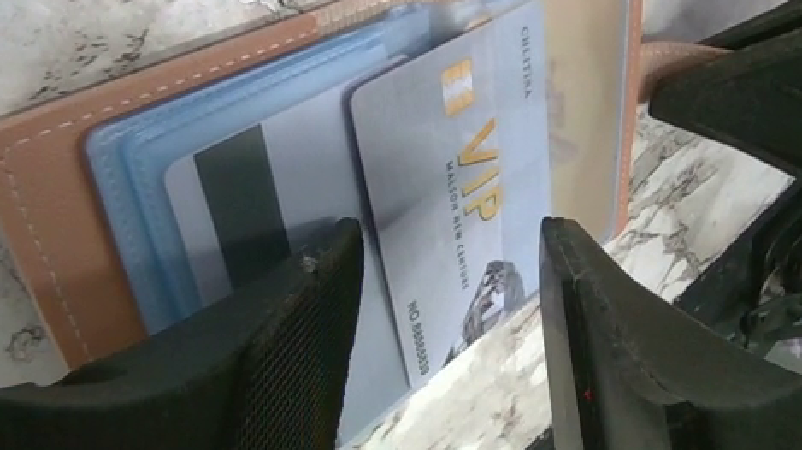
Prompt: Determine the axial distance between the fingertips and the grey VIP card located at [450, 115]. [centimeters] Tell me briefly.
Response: Around 2.7 centimeters to go.

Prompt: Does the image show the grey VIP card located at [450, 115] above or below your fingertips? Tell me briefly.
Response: In the image, the grey VIP card located at [450, 115] is above the fingertips.

